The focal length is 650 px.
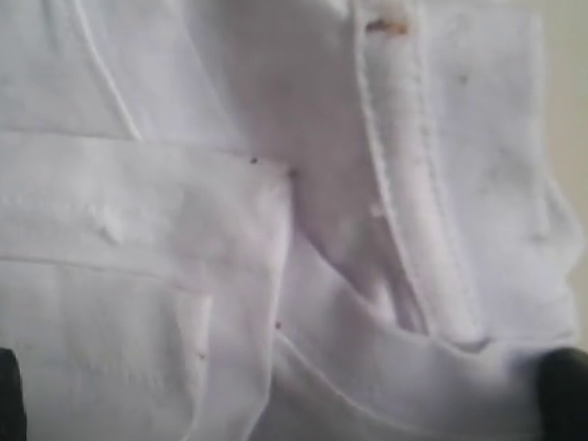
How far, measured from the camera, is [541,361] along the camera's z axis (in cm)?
11.6

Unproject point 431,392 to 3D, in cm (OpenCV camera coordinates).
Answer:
(2.4, 3.0, 11.4)

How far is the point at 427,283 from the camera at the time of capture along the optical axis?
0.375 ft

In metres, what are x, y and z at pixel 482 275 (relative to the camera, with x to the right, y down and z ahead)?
(0.033, 0.010, 0.115)

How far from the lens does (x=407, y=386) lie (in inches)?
4.52

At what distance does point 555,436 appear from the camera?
0.114 meters

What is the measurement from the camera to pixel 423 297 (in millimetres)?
114

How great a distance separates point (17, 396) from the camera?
0.117 metres

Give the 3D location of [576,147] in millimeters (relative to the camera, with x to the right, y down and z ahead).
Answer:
(49, -13, 114)

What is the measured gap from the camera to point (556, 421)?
11.4 centimetres

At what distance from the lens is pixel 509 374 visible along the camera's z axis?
11.2cm

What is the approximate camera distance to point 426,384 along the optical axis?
0.114 meters
